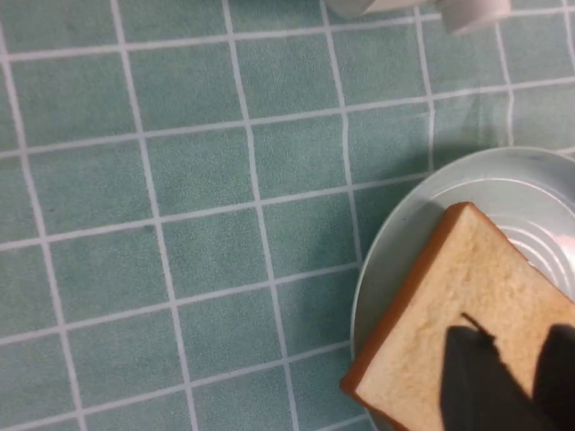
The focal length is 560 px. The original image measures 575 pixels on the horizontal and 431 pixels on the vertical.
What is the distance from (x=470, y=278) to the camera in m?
0.257

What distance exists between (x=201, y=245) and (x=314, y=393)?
9.0cm

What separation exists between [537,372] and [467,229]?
0.512ft

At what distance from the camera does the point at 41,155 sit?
22.8 centimetres

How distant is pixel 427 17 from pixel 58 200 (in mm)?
195

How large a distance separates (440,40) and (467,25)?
0.047 meters

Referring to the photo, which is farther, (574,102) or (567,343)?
(574,102)

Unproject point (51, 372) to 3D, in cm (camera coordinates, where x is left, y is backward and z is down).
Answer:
(9.8, -23.4, 6.5)

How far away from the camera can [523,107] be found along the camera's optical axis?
1.008 ft

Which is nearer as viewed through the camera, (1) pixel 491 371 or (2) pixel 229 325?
(1) pixel 491 371

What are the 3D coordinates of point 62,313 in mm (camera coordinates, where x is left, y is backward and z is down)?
(93, -234, 41)

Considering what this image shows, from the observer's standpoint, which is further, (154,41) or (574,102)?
(574,102)

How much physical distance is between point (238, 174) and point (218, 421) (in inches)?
4.47

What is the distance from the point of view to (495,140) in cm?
30.2

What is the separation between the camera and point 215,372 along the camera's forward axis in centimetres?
25.5

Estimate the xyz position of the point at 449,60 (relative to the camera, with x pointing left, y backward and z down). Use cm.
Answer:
(-8.3, -28.9, -7.9)

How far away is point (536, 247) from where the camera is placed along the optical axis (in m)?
0.307

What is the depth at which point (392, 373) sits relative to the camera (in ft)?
0.787

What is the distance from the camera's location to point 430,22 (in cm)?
28.4

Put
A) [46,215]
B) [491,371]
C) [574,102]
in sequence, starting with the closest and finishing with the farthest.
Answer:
1. [491,371]
2. [46,215]
3. [574,102]

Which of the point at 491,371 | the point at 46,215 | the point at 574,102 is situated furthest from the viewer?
the point at 574,102

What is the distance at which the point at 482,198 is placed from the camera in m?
0.296

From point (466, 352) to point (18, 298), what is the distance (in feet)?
0.622
